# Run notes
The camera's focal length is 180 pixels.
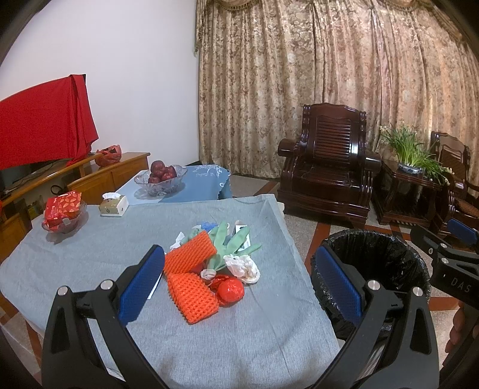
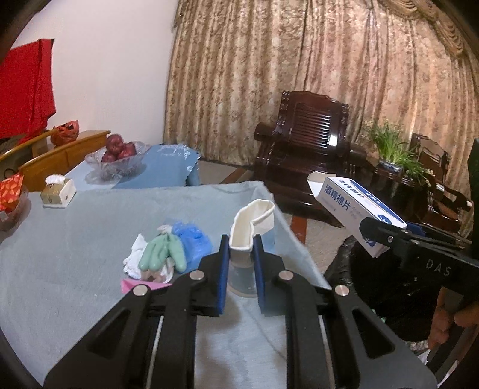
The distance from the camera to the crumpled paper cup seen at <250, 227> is 13.6 cm.
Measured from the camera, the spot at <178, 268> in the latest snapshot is 21.5 cm away.
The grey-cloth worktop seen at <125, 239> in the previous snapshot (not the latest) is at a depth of 49.7 cm.
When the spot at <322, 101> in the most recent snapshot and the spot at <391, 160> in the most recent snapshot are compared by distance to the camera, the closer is the spot at <391, 160> in the most recent snapshot.
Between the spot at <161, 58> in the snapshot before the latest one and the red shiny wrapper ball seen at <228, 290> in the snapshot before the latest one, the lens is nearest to the red shiny wrapper ball seen at <228, 290> in the snapshot before the latest one.
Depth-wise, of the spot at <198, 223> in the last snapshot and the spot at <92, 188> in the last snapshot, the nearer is the spot at <198, 223> in the last snapshot.
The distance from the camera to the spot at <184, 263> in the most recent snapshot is 22.2 cm.
